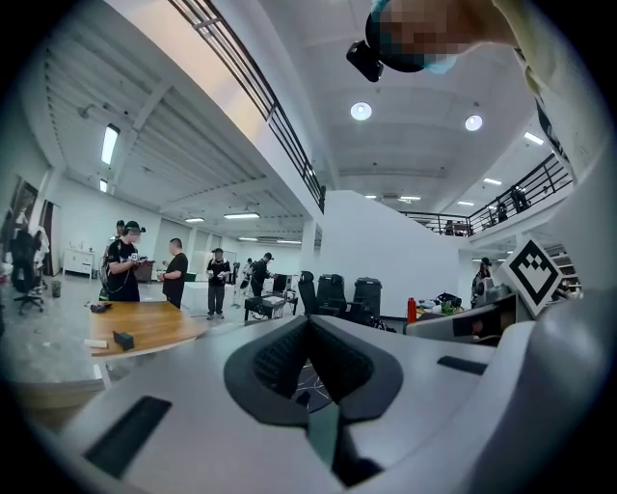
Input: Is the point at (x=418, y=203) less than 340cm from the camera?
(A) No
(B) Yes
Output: A
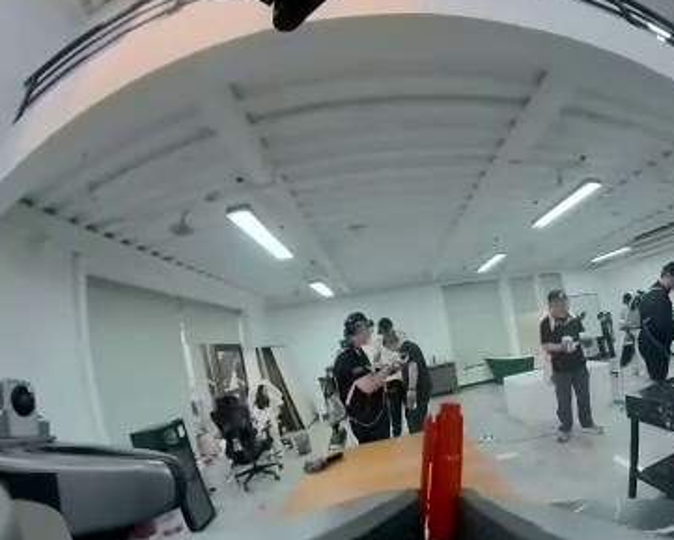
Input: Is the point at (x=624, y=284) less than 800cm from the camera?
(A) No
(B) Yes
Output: B
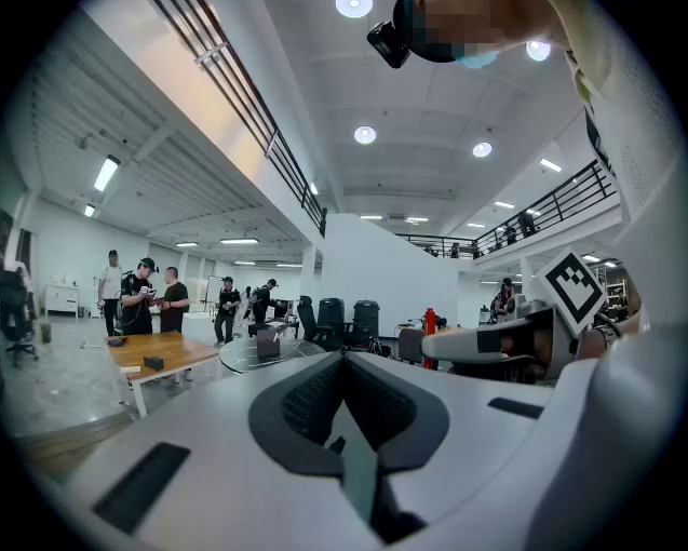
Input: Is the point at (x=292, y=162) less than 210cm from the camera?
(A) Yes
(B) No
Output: B
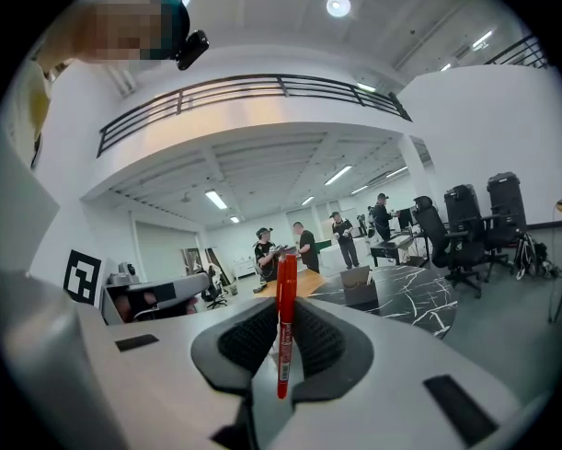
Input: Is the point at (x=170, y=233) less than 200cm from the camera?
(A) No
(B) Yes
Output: A
